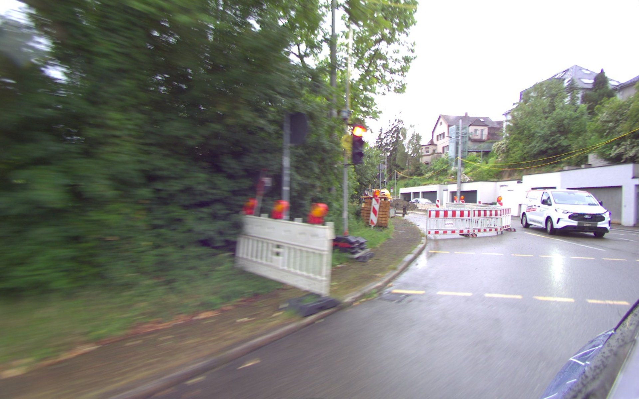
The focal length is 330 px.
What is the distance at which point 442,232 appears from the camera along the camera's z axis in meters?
12.3

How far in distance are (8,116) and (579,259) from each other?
35.9 feet

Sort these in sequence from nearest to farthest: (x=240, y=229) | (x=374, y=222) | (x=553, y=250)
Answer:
1. (x=240, y=229)
2. (x=553, y=250)
3. (x=374, y=222)

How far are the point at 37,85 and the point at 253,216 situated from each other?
3.35m

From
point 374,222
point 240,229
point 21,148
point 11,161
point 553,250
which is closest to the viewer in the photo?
point 21,148

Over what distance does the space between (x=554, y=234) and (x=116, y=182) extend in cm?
1568

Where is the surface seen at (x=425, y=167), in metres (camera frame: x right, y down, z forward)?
(21.05, -5.25, 62.83)

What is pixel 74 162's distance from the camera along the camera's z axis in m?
4.09

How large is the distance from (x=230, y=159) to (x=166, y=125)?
1132 millimetres

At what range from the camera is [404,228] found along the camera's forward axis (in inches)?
545

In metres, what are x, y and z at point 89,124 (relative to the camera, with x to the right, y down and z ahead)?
(-3.08, -0.93, 4.50)

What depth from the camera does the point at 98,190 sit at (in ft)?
14.4

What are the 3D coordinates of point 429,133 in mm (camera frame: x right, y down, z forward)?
(24882, -13038, 71832)

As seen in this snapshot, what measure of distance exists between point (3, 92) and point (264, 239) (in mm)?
3694

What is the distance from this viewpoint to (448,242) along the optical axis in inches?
424

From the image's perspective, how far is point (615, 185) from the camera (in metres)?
20.3

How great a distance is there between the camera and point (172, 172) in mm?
4828

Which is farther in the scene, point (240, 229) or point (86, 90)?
point (240, 229)

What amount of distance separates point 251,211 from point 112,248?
225cm

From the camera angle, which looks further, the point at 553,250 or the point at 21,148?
the point at 553,250

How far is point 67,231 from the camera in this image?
4038 mm

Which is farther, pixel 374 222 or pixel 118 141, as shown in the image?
pixel 374 222

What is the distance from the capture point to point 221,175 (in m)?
5.59
